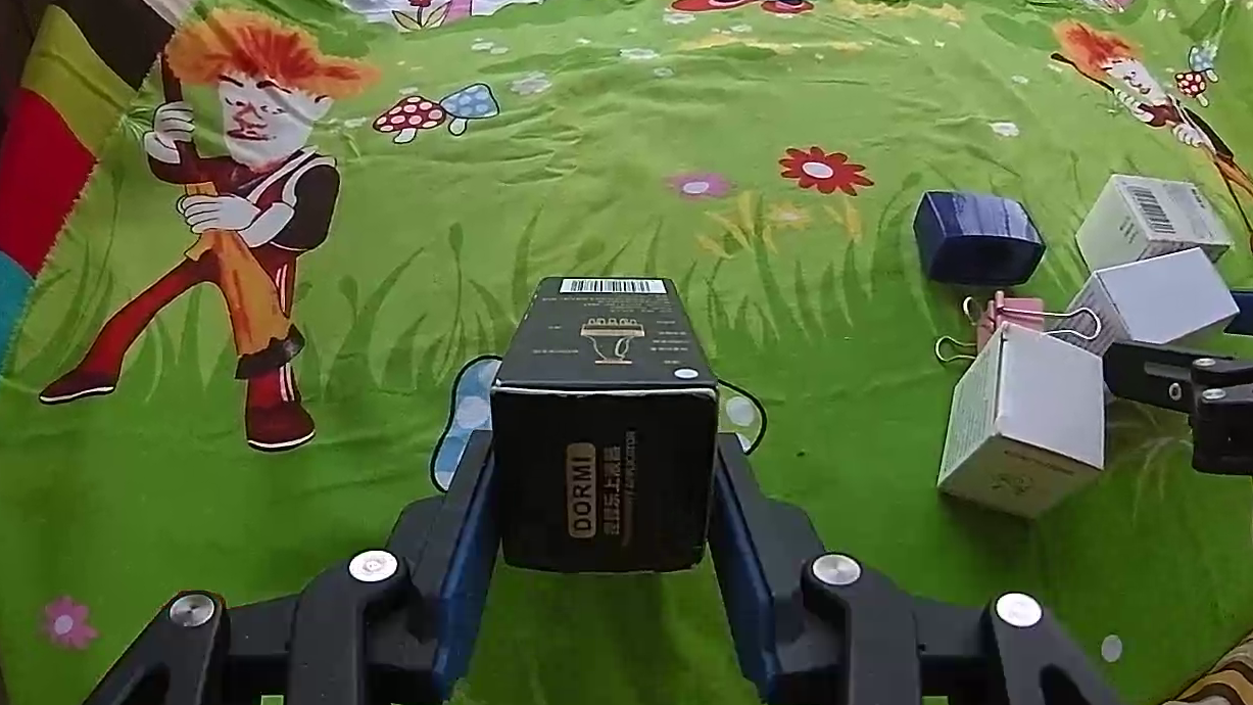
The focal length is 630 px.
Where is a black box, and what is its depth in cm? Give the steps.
Pixel: (603, 389)
Endpoints: (492, 425), (716, 425)
Apparent size = 716 - 492 = 224 px
Physical size ≈ 3.7 cm
Distance from the camera = focal length * physical size / apparent size = 630 * 3.7 / 224 = 10.4 cm
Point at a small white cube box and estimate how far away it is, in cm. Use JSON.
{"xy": [1028, 408], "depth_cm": 14.1}
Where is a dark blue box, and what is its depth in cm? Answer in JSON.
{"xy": [971, 237], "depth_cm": 20.3}
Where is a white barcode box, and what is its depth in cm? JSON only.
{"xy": [1142, 215], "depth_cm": 18.7}
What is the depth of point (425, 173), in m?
0.274
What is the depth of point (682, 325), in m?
0.130
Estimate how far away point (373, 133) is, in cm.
29.6
